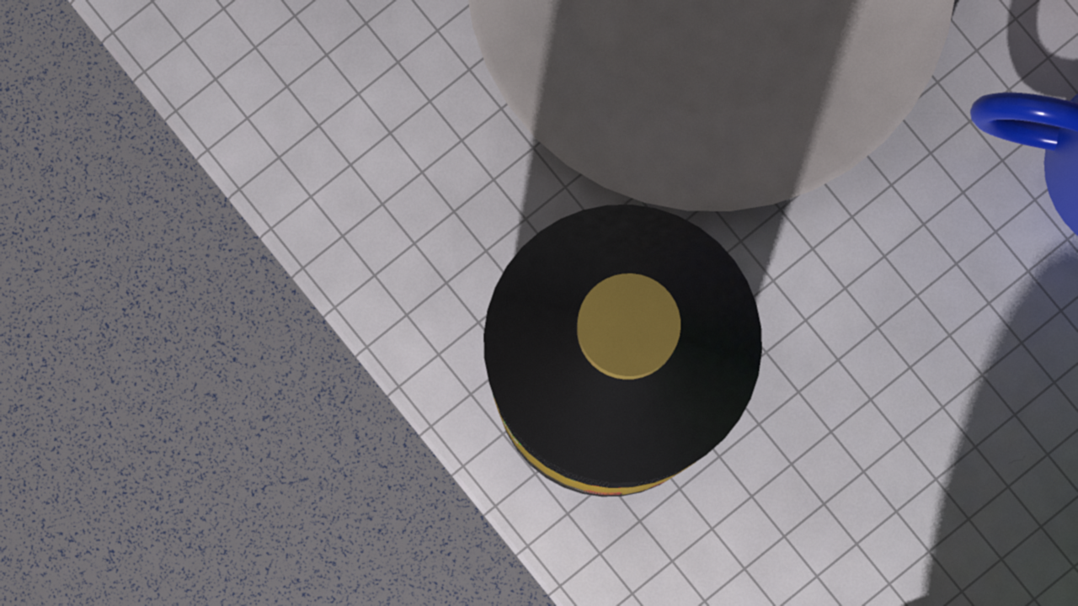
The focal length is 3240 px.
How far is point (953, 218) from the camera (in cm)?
125.7
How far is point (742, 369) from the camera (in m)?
1.008
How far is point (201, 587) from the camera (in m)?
2.160
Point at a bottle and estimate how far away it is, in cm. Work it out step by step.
Pixel: (621, 348)
Edges: (571, 215), (673, 476)
Size in pixels = sqrt((673 - 571)^2 + (476 - 215)^2) = 280 px
True size ≈ 8.8 cm
Distance = focal length * true size / size in pixels = 3240 * 8.8 / 280 = 101.8 cm
